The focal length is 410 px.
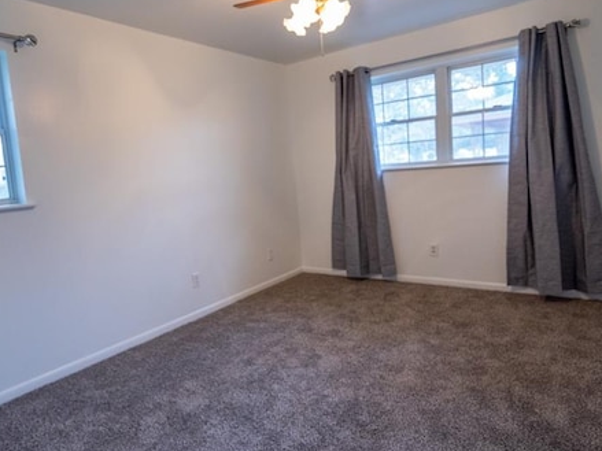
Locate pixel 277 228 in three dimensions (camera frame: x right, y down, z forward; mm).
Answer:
(-260, 24, 4340)

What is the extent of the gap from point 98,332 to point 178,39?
7.56ft

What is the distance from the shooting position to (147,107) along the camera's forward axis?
2962 mm

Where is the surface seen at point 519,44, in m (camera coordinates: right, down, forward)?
(1.64, -1.38, 3.24)

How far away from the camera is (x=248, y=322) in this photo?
10.7 feet

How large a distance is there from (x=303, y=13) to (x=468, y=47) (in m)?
2.03

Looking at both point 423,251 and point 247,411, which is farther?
point 423,251

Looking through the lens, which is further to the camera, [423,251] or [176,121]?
[423,251]

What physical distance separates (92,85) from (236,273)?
6.59 feet

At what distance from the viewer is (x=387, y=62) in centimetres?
385

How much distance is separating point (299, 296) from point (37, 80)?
8.75 ft

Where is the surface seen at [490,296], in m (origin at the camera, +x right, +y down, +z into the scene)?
(1.54, 0.58, 3.58)

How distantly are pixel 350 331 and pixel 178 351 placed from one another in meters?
1.21

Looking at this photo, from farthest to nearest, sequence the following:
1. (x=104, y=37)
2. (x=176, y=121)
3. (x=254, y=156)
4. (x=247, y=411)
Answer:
(x=254, y=156), (x=176, y=121), (x=104, y=37), (x=247, y=411)

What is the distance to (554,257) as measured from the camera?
3286 millimetres

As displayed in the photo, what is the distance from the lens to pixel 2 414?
2.11m

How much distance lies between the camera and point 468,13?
3.34m

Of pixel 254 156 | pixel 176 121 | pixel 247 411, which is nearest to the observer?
pixel 247 411

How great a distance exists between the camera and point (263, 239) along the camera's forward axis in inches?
164

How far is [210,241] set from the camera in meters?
3.55

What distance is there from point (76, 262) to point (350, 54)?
3.09 metres

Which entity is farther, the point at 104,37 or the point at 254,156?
the point at 254,156

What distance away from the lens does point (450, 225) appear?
3.86 metres
